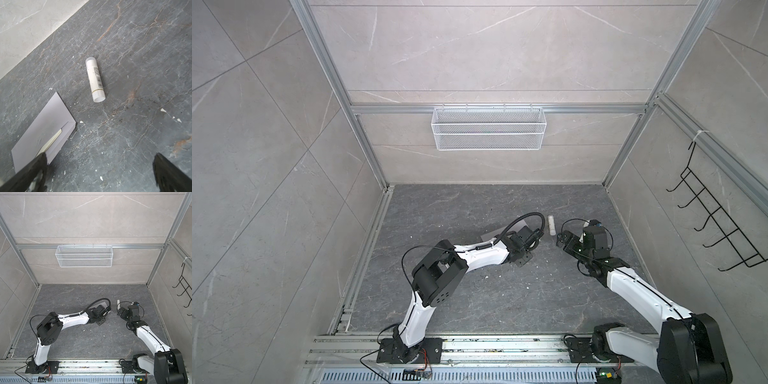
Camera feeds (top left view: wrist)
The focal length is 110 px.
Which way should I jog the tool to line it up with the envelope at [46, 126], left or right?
left
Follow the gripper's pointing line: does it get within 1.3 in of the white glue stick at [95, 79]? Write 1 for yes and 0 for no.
1
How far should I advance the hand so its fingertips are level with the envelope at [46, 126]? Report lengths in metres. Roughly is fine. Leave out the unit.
0.16
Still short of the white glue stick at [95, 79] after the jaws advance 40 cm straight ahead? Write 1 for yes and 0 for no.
0
